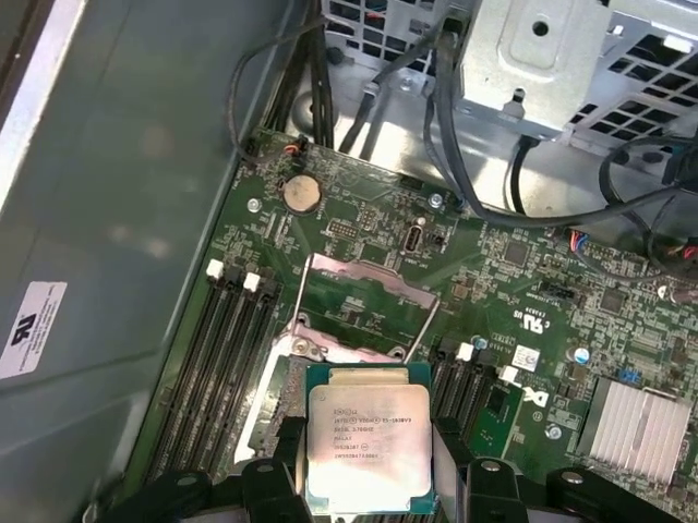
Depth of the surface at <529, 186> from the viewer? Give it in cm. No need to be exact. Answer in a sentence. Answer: From where the picture was taken, the surface at <529, 186> is about 25 centimetres away.
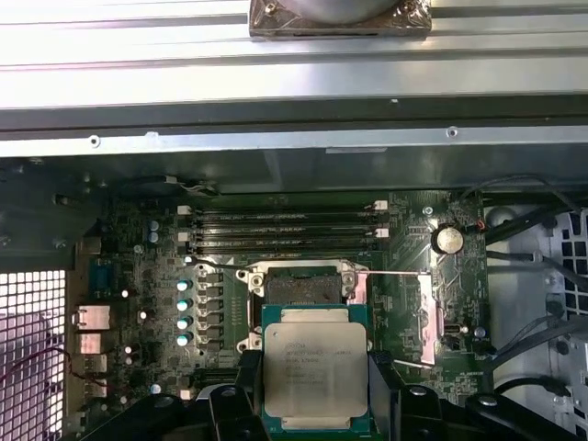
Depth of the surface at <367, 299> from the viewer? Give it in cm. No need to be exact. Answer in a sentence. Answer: From where the picture was taken, the surface at <367, 299> is about 28 centimetres away.
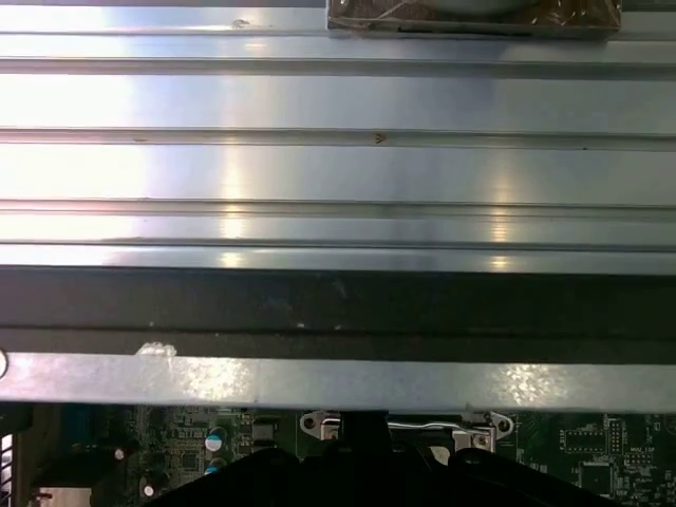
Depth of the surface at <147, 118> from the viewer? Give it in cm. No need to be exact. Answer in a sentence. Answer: From where the picture was taken, the surface at <147, 118> is about 23 centimetres away.
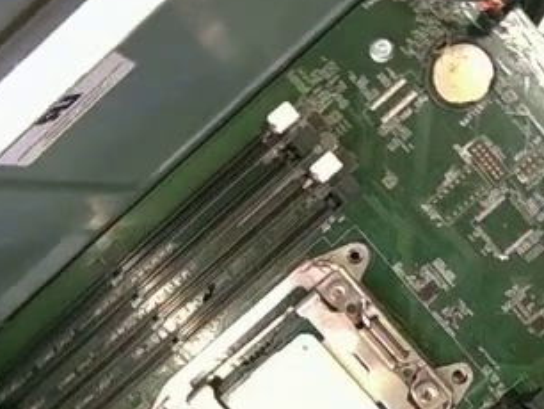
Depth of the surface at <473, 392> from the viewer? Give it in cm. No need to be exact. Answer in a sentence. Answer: From where the picture was taken, the surface at <473, 392> is about 24 centimetres away.
